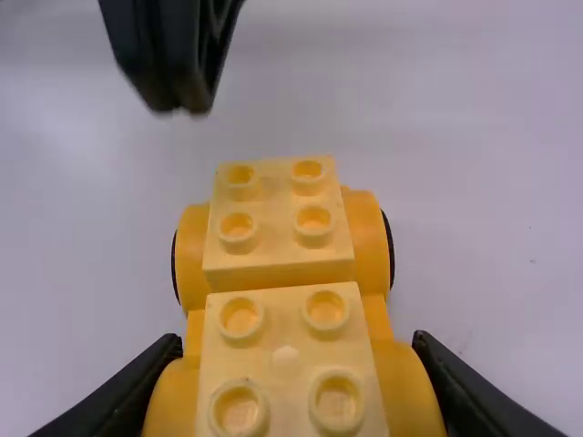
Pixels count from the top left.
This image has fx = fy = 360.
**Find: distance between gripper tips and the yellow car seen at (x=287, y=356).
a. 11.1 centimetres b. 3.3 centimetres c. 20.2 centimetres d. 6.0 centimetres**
b

